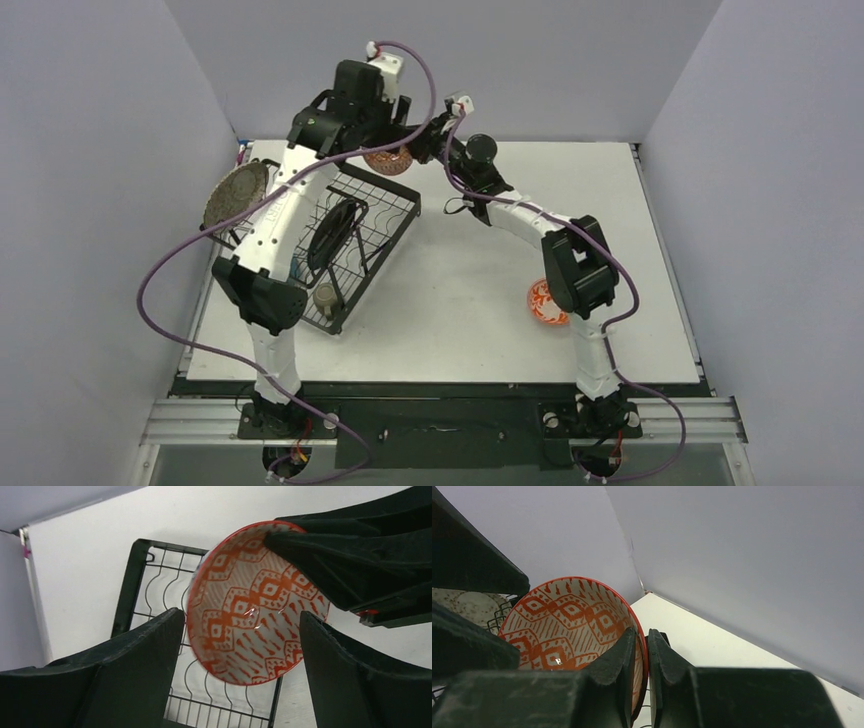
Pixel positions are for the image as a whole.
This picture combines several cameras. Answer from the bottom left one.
Input: How far past the fingertips, in the pointing direction, is the bowl @ [254, 601]?
A) 50mm
B) 85mm
Output: A
Input: What's the sideways correction so the jaws line up with the bowl @ [254, 601] (mm)? A rough figure will do.
Output: Right by 9mm.
